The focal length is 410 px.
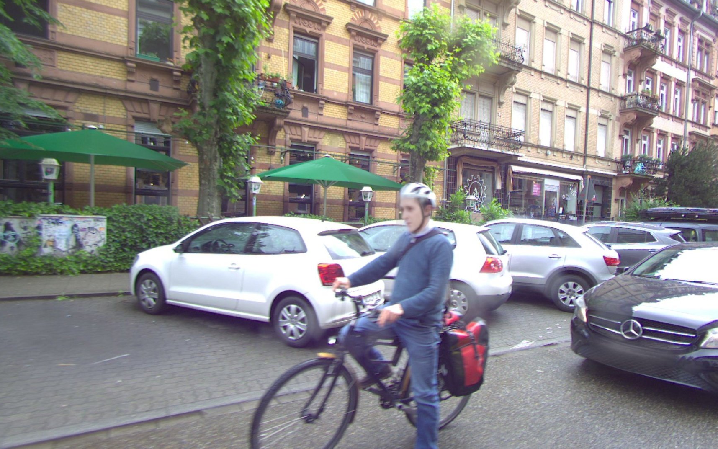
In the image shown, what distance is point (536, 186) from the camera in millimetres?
21367

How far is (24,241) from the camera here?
7.63 m

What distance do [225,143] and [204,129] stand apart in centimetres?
74

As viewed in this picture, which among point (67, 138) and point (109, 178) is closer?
point (67, 138)

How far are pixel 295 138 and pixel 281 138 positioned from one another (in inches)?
20.4

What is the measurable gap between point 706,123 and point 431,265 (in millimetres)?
39187

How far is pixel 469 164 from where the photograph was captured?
18640 millimetres

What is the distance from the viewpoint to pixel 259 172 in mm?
11912

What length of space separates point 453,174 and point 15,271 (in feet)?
49.4

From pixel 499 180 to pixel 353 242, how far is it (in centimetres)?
1555

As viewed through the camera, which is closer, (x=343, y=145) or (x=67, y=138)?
(x=67, y=138)

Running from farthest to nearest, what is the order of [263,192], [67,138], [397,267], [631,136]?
[631,136]
[263,192]
[67,138]
[397,267]

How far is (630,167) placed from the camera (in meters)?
25.4

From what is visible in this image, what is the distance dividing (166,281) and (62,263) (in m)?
3.57

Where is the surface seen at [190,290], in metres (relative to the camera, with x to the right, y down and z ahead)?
(-2.18, 0.82, 5.39)

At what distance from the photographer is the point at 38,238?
7717 mm

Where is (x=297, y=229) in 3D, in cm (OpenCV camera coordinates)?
(-73, 6, 489)

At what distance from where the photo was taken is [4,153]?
406 inches

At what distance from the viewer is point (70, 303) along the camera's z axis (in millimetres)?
6118

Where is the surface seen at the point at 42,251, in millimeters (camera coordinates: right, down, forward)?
(-5873, 491, 7795)

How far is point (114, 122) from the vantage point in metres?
11.8

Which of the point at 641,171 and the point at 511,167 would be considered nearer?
the point at 511,167

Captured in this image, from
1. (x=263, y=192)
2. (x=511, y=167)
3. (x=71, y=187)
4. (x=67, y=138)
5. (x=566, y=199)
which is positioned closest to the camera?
(x=67, y=138)
